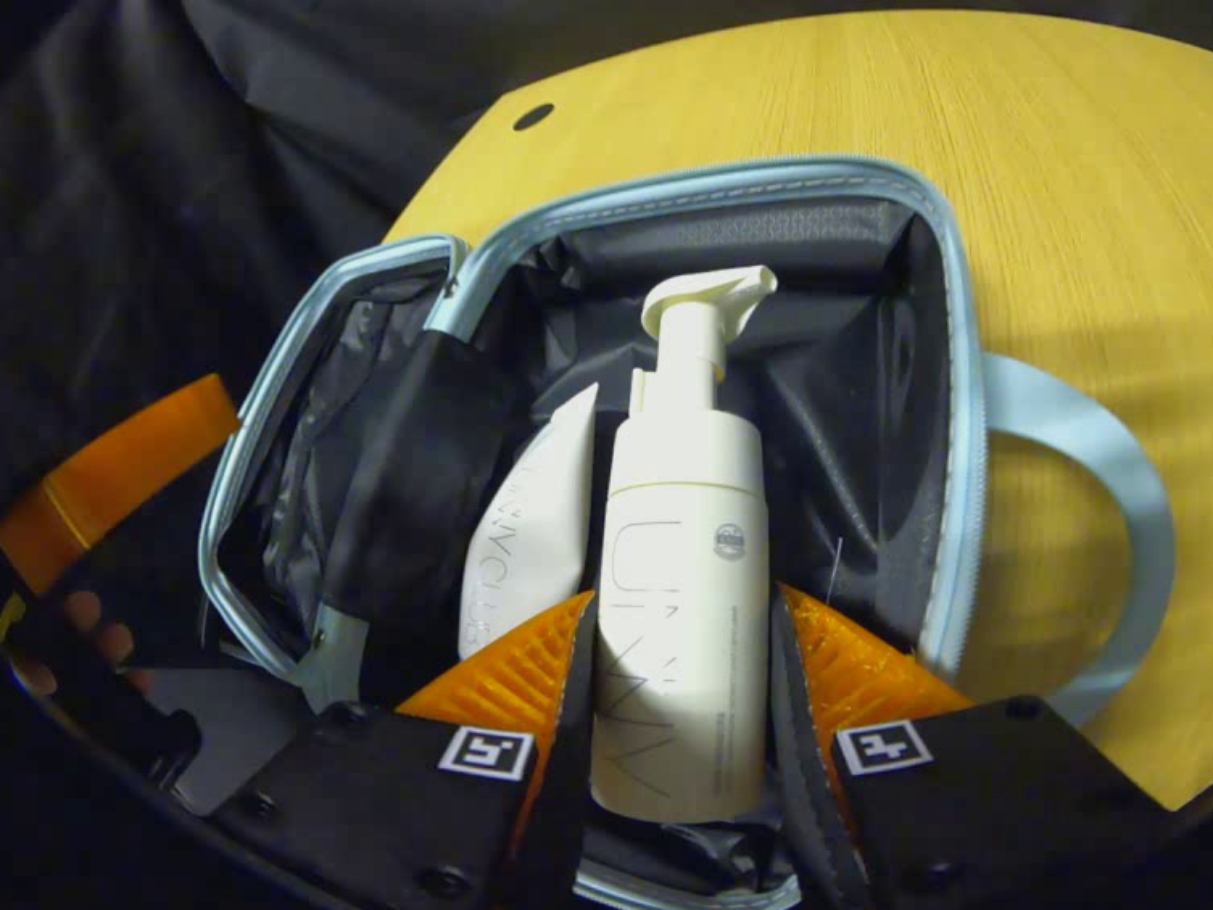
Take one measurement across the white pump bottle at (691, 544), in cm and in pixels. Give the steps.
Physical size ≈ 4.3 cm
Endpoints: (601, 542), (769, 547)
Size in the image = sqrt((769 - 601)^2 + (547 - 542)^2) = 168 px
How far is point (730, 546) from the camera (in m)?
0.122
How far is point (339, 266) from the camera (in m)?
0.330
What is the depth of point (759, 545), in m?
0.127
